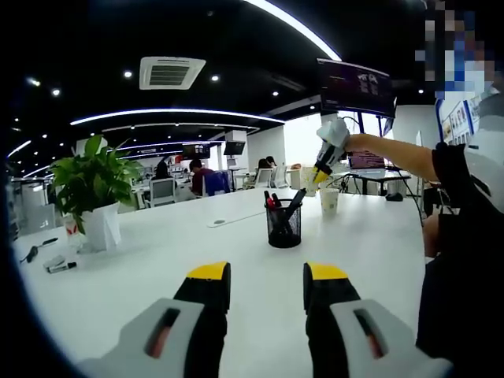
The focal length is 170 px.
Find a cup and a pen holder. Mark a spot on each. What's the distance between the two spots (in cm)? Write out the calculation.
Cup: at (329, 194), depth ≈ 52.5 cm
Pen holder: at (284, 232), depth ≈ 35.7 cm
Difference across the image ≈ 19.2 cm
Depth difference = 52.5 − 35.7 = 16.8 cm
Distance = √(difference across the image² + depth difference²) = √(19.2² + 16.8²) = 25.5 cm
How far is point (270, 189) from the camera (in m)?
1.267
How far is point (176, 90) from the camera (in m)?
2.777
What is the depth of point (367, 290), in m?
0.184
